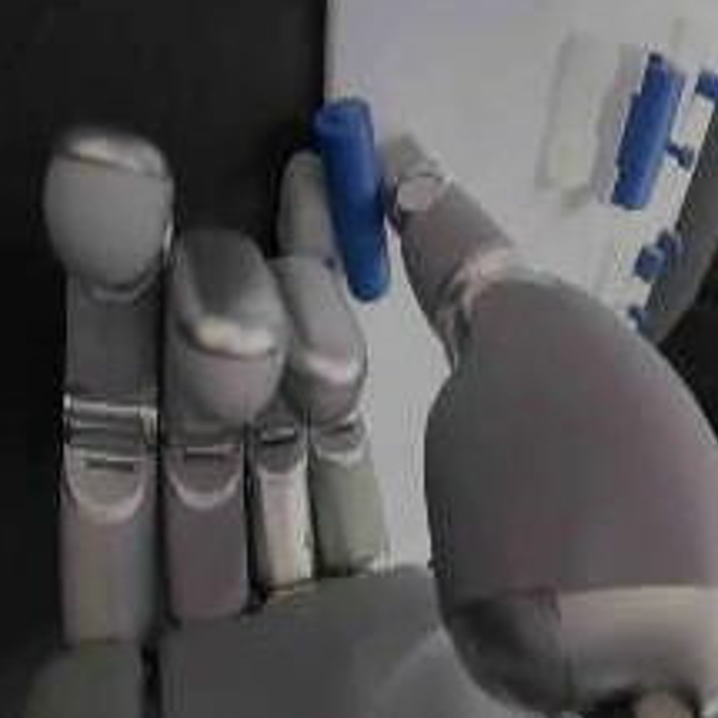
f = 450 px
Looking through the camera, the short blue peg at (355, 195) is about 117 millimetres away.
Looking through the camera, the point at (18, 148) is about 79 millimetres away.
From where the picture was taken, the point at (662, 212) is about 305 millimetres away.
